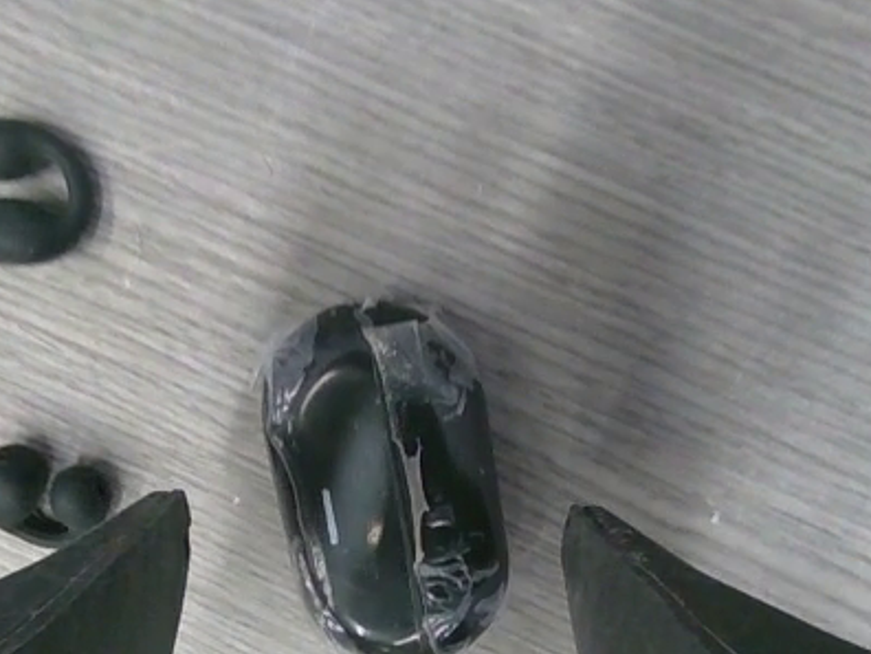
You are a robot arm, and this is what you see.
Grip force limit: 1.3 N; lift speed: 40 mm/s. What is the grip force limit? 1.3 N
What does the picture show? A glossy dark oval object in clear wrapping lies on a gray streaked surface between two dark gripper fingers, with other dark rounded items at the left edge.
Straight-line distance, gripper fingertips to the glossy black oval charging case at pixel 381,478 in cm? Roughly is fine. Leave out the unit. 3
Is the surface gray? Yes, it's gray.
